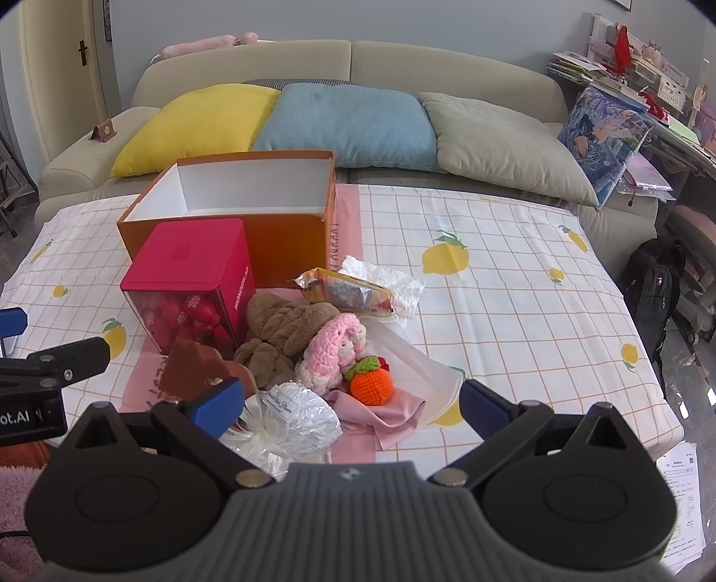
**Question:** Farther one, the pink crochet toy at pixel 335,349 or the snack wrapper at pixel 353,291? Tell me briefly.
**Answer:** Probably the snack wrapper.

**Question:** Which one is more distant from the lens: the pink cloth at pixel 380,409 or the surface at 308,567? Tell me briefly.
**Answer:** The pink cloth at pixel 380,409, it's more distant.

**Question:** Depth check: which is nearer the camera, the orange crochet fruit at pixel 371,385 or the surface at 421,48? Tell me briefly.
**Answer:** The orange crochet fruit at pixel 371,385, it seems.

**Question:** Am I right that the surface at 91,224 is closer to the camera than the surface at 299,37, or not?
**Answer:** yes

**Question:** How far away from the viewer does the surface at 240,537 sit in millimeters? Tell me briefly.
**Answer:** 40 millimetres.

